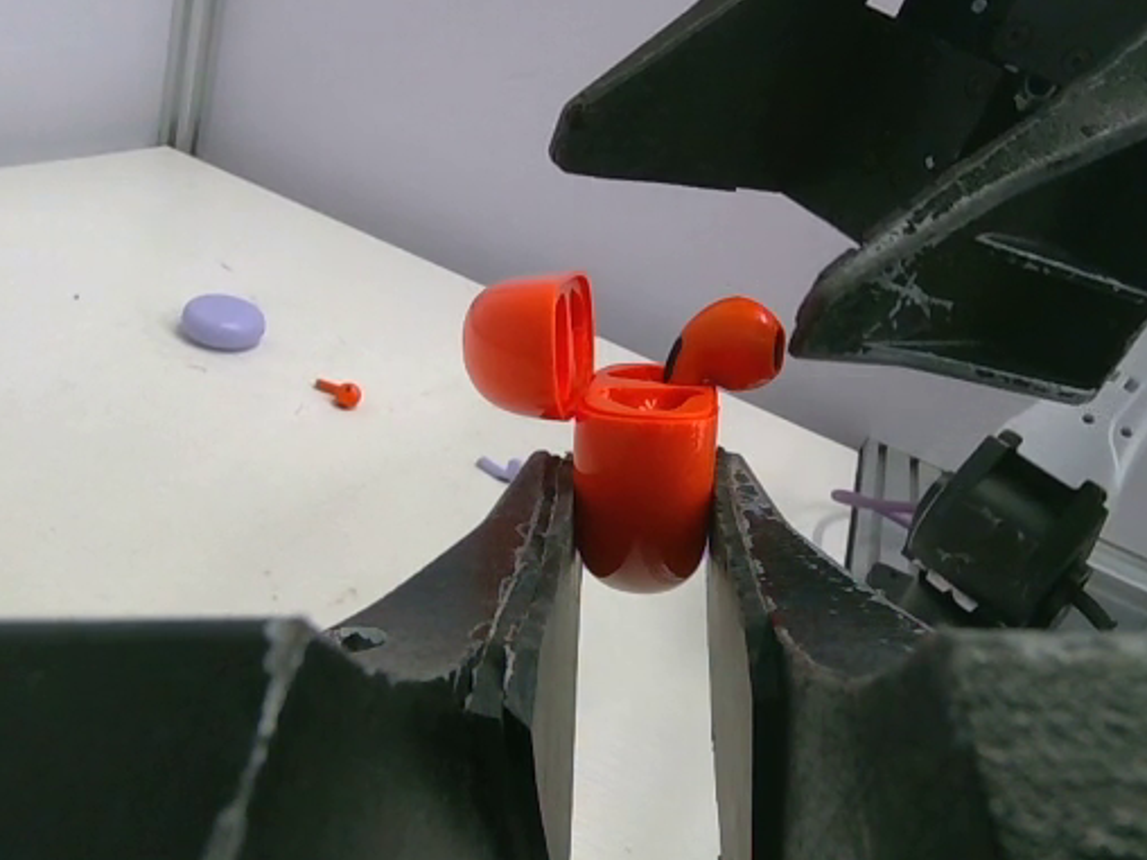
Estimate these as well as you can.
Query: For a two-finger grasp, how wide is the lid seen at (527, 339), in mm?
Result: That'd be about 20 millimeters.
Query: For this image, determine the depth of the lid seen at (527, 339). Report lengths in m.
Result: Around 0.121 meters.
